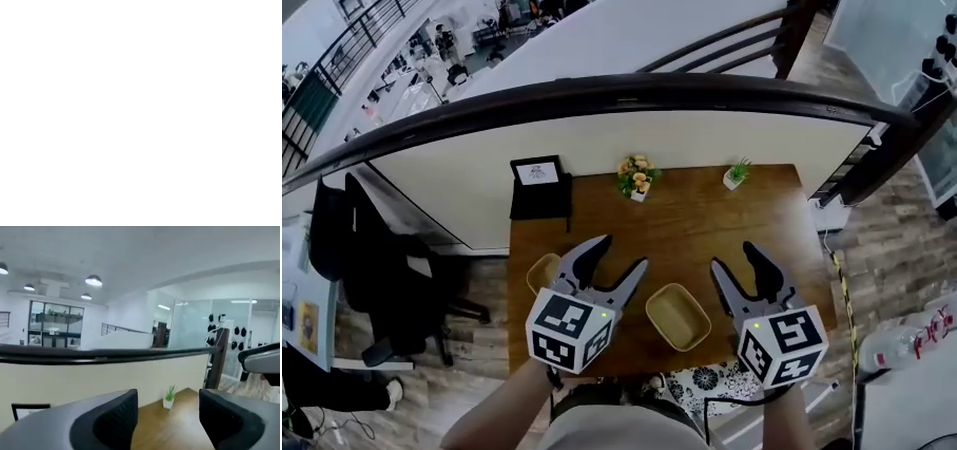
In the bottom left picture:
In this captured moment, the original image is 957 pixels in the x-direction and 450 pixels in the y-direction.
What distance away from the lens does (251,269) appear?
3.042 ft

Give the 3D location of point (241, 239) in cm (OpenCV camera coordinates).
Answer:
(130.0, -140.6, 86.3)

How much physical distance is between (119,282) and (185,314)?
2965mm

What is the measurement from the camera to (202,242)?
141.0 centimetres

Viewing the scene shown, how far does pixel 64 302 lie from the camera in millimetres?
5821

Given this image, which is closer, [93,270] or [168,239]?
[168,239]

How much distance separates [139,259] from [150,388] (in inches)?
152.28

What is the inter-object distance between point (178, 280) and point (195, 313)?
204.6 cm

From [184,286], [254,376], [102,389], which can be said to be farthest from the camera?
[184,286]

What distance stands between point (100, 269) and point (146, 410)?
16.824 feet

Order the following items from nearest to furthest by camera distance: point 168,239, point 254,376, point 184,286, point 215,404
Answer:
point 215,404 → point 168,239 → point 254,376 → point 184,286

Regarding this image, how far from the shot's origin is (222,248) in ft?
3.692

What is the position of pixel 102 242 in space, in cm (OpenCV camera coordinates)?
(-125.2, -276.2, 284.5)

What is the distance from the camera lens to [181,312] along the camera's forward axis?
4187mm

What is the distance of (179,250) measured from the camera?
1.855 m

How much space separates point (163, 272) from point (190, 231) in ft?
3.414

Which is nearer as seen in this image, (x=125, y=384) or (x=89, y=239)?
(x=125, y=384)

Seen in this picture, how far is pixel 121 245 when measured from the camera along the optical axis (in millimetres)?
2886

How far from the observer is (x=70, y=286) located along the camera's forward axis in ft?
16.803

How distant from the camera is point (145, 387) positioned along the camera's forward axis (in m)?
0.566

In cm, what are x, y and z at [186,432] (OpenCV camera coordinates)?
(17.6, 41.1, 38.4)

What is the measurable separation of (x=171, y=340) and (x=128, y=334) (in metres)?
2.358

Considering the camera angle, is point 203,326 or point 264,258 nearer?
point 264,258
